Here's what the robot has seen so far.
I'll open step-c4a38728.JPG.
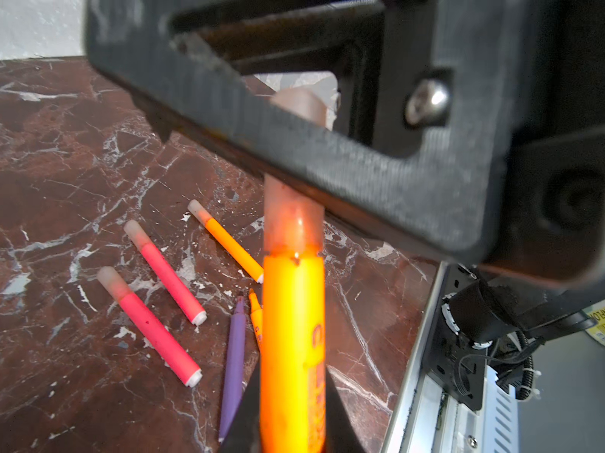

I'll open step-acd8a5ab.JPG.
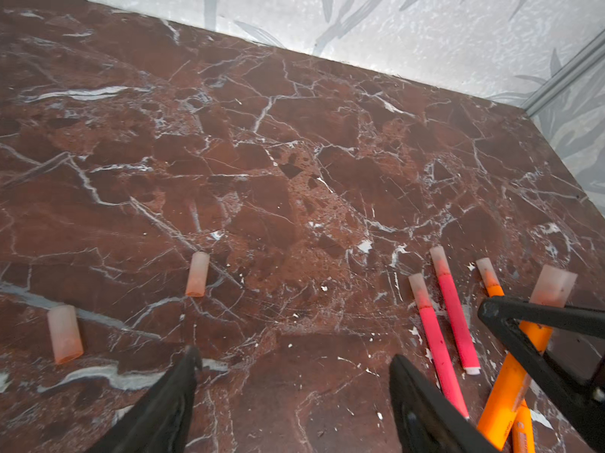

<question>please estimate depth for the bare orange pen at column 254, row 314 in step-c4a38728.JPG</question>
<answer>Seen from the camera, the bare orange pen at column 254, row 314 in step-c4a38728.JPG lies at a depth of 26.3 cm.</answer>
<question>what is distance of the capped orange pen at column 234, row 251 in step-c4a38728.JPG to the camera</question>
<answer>The distance from the camera to the capped orange pen at column 234, row 251 in step-c4a38728.JPG is 30.0 cm.</answer>
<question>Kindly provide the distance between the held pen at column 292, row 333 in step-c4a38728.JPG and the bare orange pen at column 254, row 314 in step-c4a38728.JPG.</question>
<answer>Between the held pen at column 292, row 333 in step-c4a38728.JPG and the bare orange pen at column 254, row 314 in step-c4a38728.JPG, the distance is 22.0 cm.</answer>
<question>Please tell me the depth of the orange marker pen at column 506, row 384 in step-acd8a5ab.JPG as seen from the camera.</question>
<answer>From where the picture was taken, the orange marker pen at column 506, row 384 in step-acd8a5ab.JPG is about 17.5 cm away.</answer>
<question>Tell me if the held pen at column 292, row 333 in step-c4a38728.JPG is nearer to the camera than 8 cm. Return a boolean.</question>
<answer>true</answer>
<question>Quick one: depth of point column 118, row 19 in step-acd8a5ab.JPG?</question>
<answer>The distance from the camera to point column 118, row 19 in step-acd8a5ab.JPG comes out to 36.6 cm.</answer>
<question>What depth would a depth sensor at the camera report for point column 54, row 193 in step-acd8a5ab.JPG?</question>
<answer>The distance from the camera to point column 54, row 193 in step-acd8a5ab.JPG is 22.9 cm.</answer>
